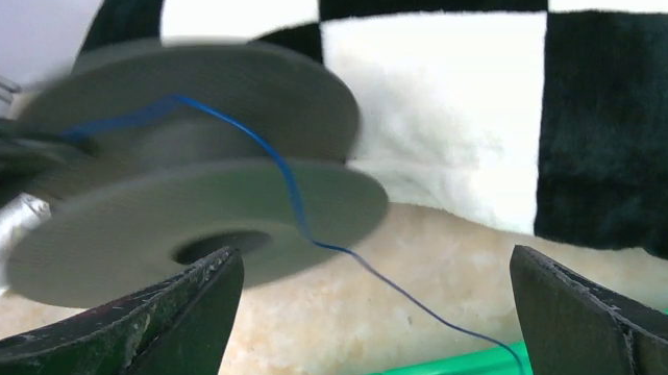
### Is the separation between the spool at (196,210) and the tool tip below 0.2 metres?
yes

